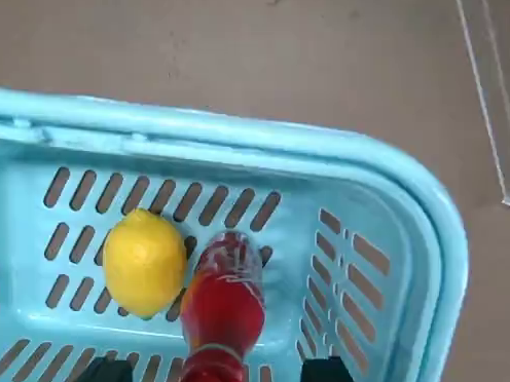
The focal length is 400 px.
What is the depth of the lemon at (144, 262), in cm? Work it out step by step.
Physical span ≈ 7.4 cm
Endpoints: (114, 301), (174, 225)
Apparent span = √((174 - 114)² + (301 - 225)²) = 97 px
Depth = focal length × physical span / apparent span = 400 × 7.4 / 97 = 30.5 cm
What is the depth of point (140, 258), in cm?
28.7
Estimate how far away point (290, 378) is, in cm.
33.3
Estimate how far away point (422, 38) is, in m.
0.299
